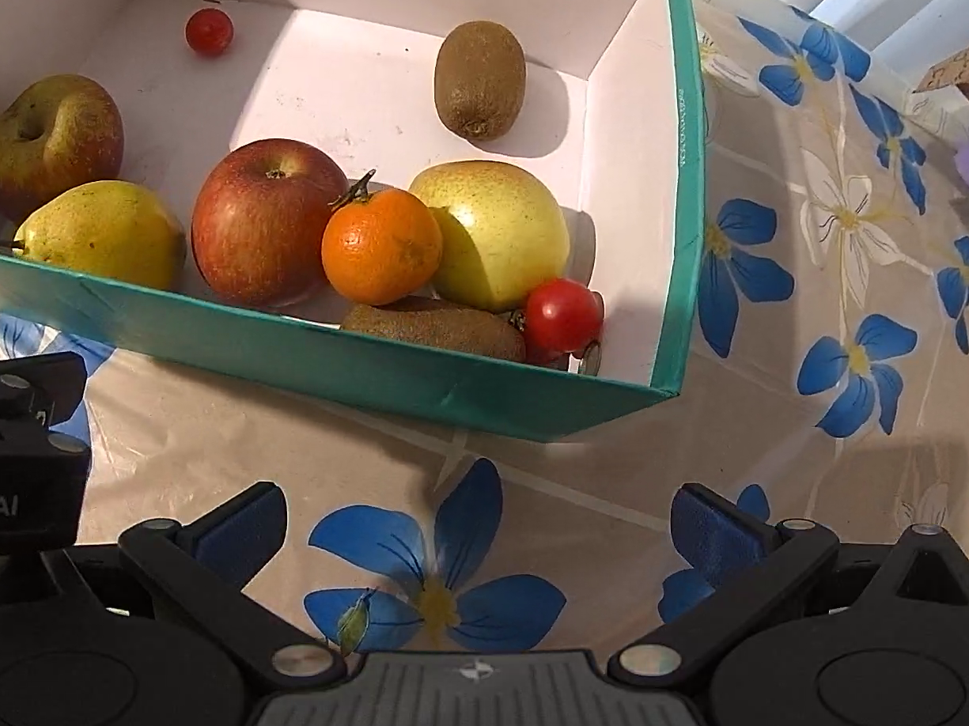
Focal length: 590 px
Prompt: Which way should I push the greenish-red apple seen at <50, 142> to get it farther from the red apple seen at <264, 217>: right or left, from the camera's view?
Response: left

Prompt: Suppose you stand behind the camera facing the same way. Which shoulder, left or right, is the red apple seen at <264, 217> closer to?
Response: left

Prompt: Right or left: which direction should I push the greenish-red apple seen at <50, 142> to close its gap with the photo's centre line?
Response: right

